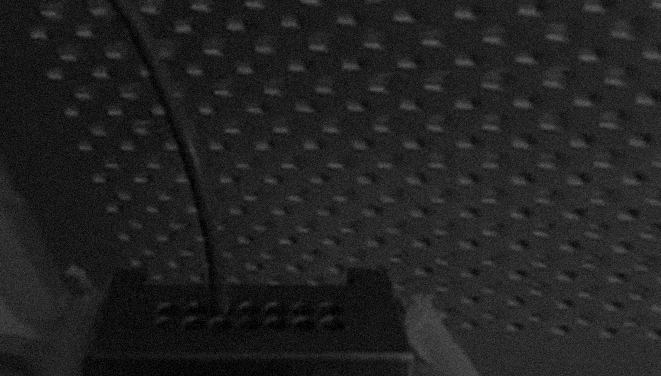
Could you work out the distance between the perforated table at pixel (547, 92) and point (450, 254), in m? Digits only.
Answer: 0.102
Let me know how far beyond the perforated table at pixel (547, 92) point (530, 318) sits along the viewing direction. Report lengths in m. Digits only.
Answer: 0.098
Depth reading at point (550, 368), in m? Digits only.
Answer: 0.450
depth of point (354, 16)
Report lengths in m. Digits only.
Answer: 0.316
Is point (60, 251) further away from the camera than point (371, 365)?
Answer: yep
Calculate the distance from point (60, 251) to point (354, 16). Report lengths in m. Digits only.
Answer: 0.211
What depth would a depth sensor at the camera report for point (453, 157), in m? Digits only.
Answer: 0.355
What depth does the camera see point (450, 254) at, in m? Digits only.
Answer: 0.402
